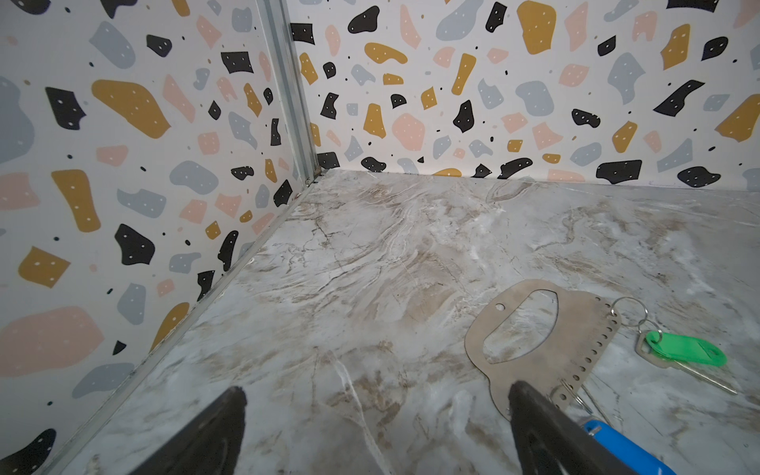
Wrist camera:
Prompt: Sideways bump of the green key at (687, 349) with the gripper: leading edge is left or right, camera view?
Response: right

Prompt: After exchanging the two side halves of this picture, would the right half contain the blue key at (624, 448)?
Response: no

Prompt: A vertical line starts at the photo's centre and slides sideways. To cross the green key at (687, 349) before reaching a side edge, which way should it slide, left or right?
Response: right

